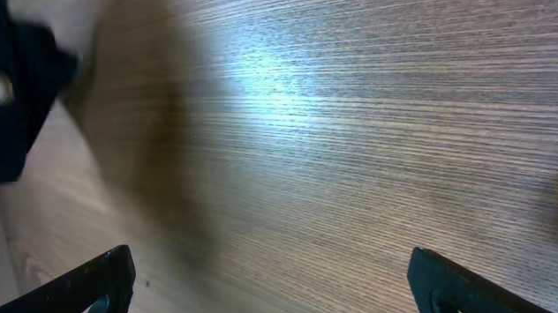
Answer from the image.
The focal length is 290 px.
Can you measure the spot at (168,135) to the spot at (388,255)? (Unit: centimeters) 21 centimeters
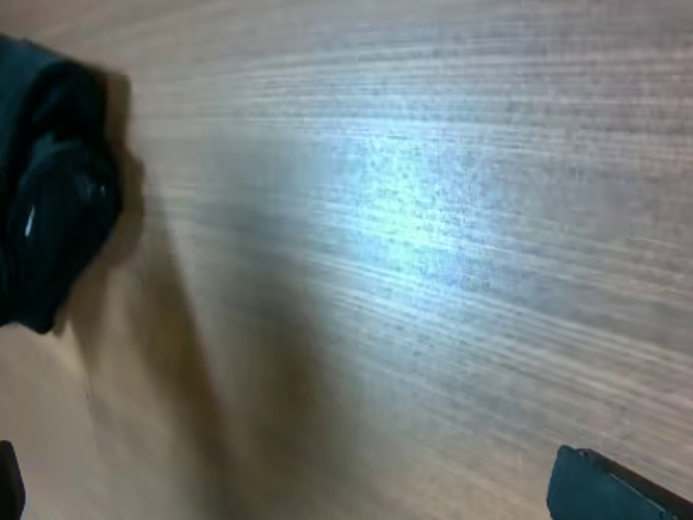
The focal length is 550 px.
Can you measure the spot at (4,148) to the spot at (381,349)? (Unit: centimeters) 32 centimeters
